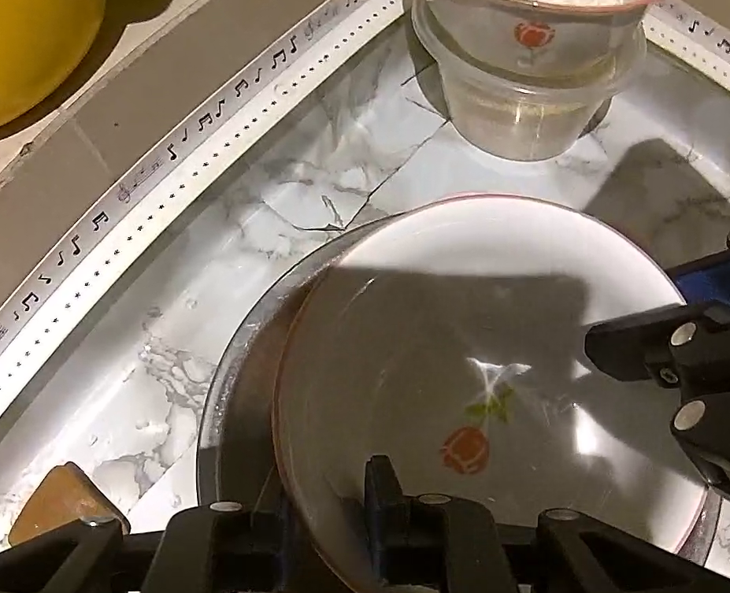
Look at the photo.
### Is the marble counter at (258,188) nearer to the camera than the white rose plate at (494,377), or the other way round? Tell me briefly.
The white rose plate, it seems.

### How far into the scene is the spot at pixel (227,446), counting from the camera? [centimetres] Tell me briefly.
Approximately 18.5 centimetres.

### If I'm looking through this camera, how far away is the spot at pixel (160,201)? [centimetres] Tell me briefly.
Somewhere near 23.6 centimetres.

### Compare the spot at pixel (401,407) with the spot at pixel (161,224): which one is closer to the camera? Tell me briefly.
The spot at pixel (401,407), it seems.

### how far is the white rose plate at (494,377) from the marble counter at (258,188) in real life
[centimetres] Tell me briefly.
Around 15.8 centimetres.

### Which is nearer to us in this shot, the spot at pixel (447,553) or the spot at pixel (209,224)? Answer in a sentence.
That's the spot at pixel (447,553).

### Give me the range from the camera to the spot at pixel (691,4). [centimetres] Tell me briefly.
24.6 centimetres from the camera.

